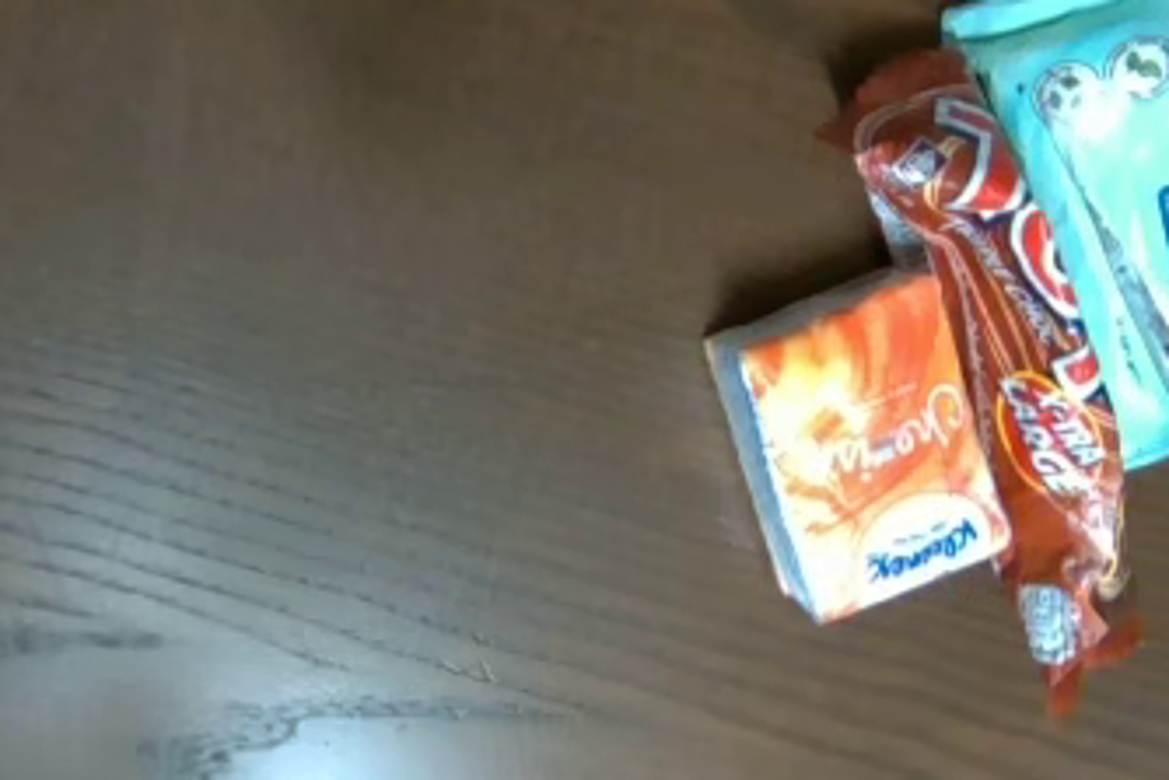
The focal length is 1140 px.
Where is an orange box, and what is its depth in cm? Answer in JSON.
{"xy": [841, 379], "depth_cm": 25.9}
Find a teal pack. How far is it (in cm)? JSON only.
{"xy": [1146, 68], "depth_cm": 25.1}
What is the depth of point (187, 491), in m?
0.279
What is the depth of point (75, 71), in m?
0.255
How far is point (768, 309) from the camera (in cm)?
28.4
